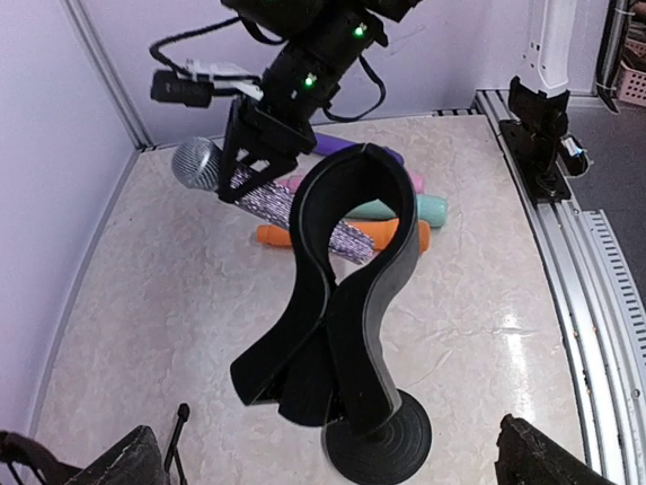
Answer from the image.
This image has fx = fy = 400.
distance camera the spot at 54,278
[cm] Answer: It's roughly 55.9 centimetres from the lens.
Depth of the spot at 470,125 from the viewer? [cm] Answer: I'd estimate 66.5 centimetres.
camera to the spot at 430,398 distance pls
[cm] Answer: I'd say 39.7 centimetres.
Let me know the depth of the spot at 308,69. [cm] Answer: Maybe 30.2 centimetres.
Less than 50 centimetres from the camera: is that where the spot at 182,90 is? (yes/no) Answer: yes
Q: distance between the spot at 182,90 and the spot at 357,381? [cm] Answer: I get 28.2 centimetres.
